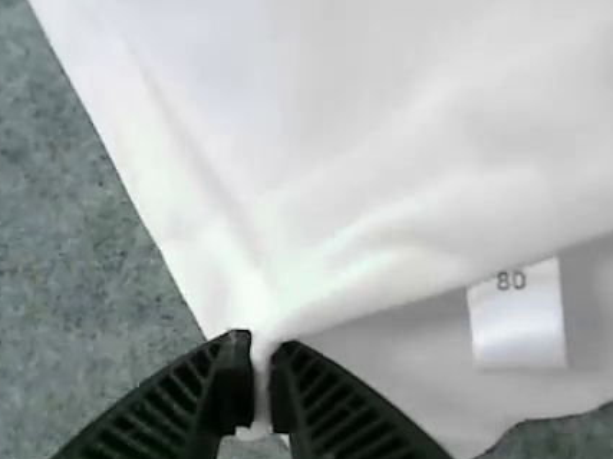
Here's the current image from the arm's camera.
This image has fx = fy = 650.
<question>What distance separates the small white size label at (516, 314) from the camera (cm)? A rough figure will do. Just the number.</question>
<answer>12</answer>
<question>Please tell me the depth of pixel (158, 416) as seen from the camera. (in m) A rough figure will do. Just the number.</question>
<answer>0.10</answer>
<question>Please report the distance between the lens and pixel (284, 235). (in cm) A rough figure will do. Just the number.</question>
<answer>13</answer>
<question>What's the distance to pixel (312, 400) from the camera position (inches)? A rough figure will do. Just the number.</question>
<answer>4</answer>
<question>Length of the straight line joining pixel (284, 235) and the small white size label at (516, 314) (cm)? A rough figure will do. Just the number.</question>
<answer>5</answer>
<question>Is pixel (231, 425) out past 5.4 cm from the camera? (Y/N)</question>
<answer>Y</answer>
